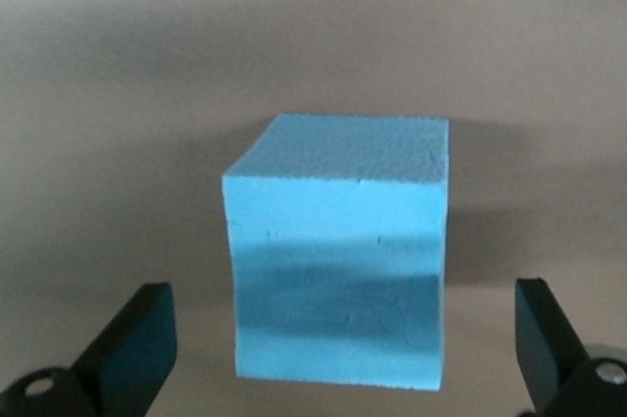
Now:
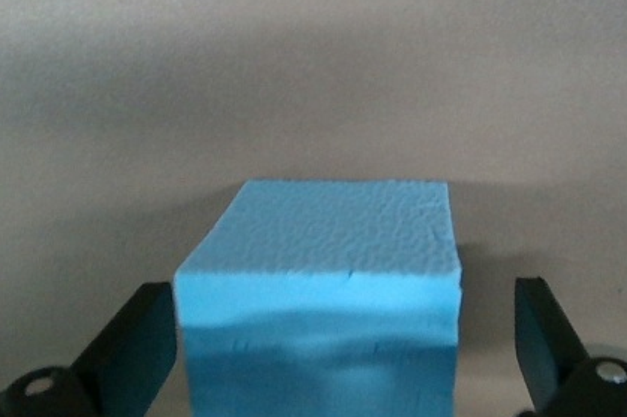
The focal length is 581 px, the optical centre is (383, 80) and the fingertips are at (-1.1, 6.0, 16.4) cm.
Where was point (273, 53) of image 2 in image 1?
[302, 6]
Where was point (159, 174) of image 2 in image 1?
[206, 106]
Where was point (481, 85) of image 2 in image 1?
[480, 37]
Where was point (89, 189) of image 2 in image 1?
[148, 118]
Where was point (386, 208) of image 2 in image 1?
[394, 137]
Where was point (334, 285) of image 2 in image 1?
[346, 188]
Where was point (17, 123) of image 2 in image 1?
[90, 61]
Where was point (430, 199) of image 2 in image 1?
[431, 131]
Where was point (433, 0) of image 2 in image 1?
out of view
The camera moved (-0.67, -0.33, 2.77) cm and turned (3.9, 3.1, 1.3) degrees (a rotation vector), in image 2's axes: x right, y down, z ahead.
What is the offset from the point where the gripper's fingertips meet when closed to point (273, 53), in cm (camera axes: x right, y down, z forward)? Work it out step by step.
Same point in image 1: (302, 6)
Lens distortion: small
With the camera's turn undone = (302, 6) rotated by (-3.9, -3.1, -1.3) degrees = (269, 48)
Disparity in y = 48 − 53 = -5 px, too small to triangulate
Depth by eye ≈ 16.4 cm
Right of the camera = (x − centre x) × depth / focal length = (273 − 383) × 16.4 / 581 = -3.1 cm
Down from the camera = (y − centre y) × depth / focal length = (53 − 80) × 16.4 / 581 = -0.8 cm
From the fingertips = (right, down, depth) − fingertips = (-3.1, -0.8, 16.4) − (-1.1, 6.0, 16.4) = (-2.0, -6.8, 0.0) cm
Between the fingers? no
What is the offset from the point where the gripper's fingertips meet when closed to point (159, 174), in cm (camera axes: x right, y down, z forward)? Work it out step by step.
Same point in image 1: (206, 106)
Lens distortion: small
With the camera's turn undone = (206, 106) rotated by (-3.9, -3.1, -1.3) degrees = (171, 151)
Disparity in y = 151 − 174 = -23 px
Pixels from centre = 151 − 80 = 71 px
Depth = (focal length × move down − pixels from centre × move ahead) / disparity = (581 × (-0.33) − 71 × 2.77) / (-23) = (-191.73 − 196.67) / (-23) = -388.4 / (-23) = 16.9 cm
Right of the camera = (x − centre x) × depth / focal length = (159 − 383) × 16.9 / 581 = -6.5 cm
Down from the camera = (y − centre y) × depth / focal length = (174 − 80) × 16.9 / 581 = 2.7 cm
From the fingertips = (right, down, depth) − fingertips = (-6.5, 2.7, 16.9) − (-1.1, 6.0, 16.4) = (-5.4, -3.3, 0.5) cm
Between the fingers? no
